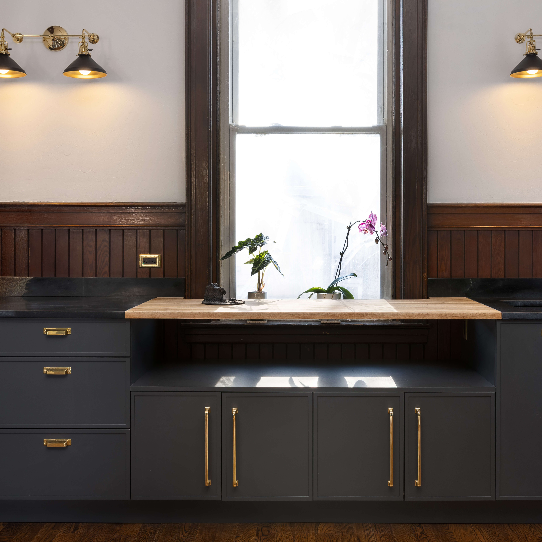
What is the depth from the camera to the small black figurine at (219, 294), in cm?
243.0
